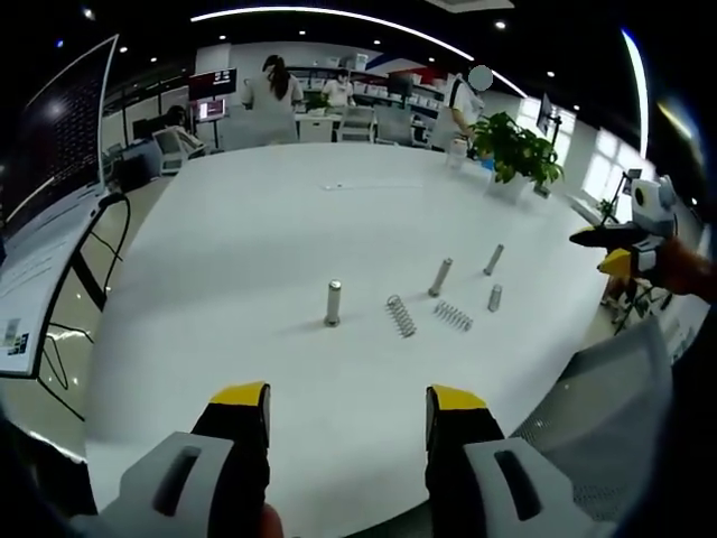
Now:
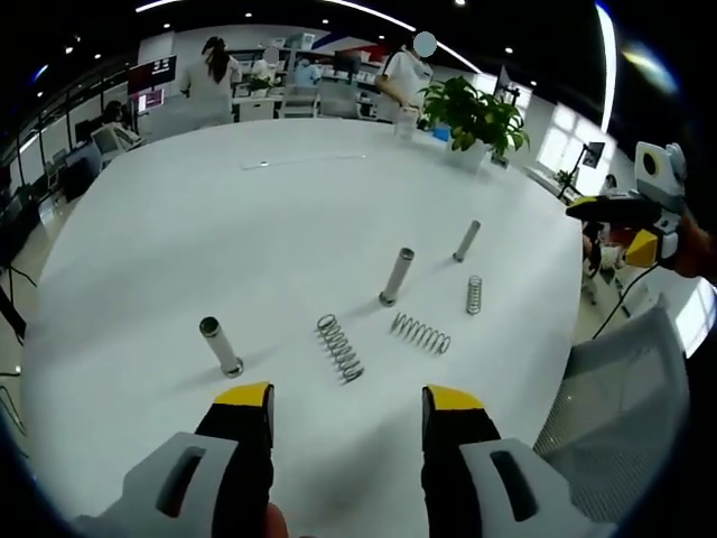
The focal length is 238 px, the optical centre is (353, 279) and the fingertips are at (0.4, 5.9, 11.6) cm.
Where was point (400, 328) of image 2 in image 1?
[440, 311]
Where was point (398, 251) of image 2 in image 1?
[442, 260]
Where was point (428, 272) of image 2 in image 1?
[463, 279]
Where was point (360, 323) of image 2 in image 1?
[412, 305]
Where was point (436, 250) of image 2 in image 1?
[472, 263]
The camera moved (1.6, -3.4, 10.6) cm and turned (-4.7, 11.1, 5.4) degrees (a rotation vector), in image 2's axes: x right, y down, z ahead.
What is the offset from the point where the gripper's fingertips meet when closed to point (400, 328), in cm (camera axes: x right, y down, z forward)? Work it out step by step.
Same point in image 1: (440, 311)
Lens distortion: small
With the camera's turn undone = (440, 311) rotated by (4.7, -11.1, -5.4) degrees = (392, 284)
Parallax in y = 284 - 328 = -44 px
Pixels from centre = 284 - 279 = 5 px
Depth = (focal length * move down - pixels from centre * move ahead) / parallax = (238 * (-3.4) - 5 * 10.6) / (-44) = (-809.2 - 53) / (-44) = -862.2 / (-44) = 19.6 cm
Right of the camera: about 4.0 cm
Down from the camera: about 4.2 cm
From the fingertips = (right, down, depth) - fingertips = (4.0, 4.2, 19.6) - (0.4, 5.9, 11.6) = (3.6, -1.7, 8.0) cm
If I closed now, would that point be between the fingertips? no
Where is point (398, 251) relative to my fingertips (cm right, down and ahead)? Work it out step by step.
Same point in image 1: (442, 260)
Lens distortion: too large to triangulate
Estimated depth: about 27.7 cm
Right of the camera: about 5.4 cm
Down from the camera: about -3.3 cm
From the fingertips = (right, down, depth) - fingertips = (5.4, -3.3, 27.7) - (0.4, 5.9, 11.6) = (5.0, -9.2, 16.1) cm
If I closed now, would that point be between the fingertips? no
